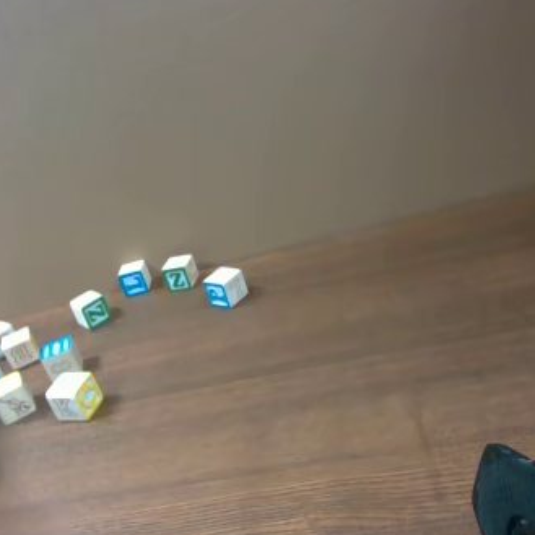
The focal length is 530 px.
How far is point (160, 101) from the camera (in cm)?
56.5
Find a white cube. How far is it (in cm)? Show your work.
Pixel: (10, 397)
Edge pixels: (2, 380), (21, 417)
Apparent span = √((21 - 2)² + (417 - 380)²) = 42 px
Physical span ≈ 3.8 cm
Depth = focal length × physical span / apparent span = 530 × 3.8 / 42 = 48.0 cm
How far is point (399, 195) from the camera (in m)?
0.601
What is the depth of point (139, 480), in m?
0.359
